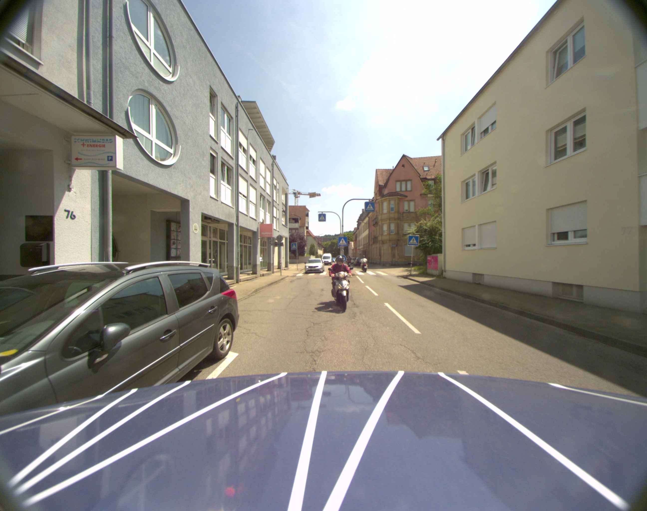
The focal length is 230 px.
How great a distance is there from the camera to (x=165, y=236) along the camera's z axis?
9671 millimetres

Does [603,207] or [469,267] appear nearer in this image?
[603,207]

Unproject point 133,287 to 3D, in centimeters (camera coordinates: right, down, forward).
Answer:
(-198, 30, 235)

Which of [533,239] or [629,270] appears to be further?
[533,239]

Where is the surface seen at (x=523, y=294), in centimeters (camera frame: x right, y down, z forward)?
(786, 143, 901)

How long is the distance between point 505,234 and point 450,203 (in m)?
5.41

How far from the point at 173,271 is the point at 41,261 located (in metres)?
6.36

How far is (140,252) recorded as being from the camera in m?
8.87

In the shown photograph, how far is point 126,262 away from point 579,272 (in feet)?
51.2

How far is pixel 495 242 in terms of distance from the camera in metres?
10.8

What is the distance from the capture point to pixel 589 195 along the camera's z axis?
6607 millimetres

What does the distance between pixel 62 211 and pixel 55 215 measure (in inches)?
6.1

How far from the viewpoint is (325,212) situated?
24643 millimetres

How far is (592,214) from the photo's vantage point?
6.55m

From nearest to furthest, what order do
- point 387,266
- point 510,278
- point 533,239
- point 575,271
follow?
point 575,271 < point 533,239 < point 510,278 < point 387,266

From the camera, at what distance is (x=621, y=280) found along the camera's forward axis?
19.3ft

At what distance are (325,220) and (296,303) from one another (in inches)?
686

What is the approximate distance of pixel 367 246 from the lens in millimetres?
56124

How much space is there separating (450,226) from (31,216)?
56.2 feet

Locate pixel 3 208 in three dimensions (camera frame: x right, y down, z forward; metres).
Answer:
(-6.00, -0.93, 4.25)

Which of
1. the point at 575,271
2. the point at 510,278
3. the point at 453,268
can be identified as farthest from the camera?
the point at 453,268

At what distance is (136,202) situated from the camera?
884cm
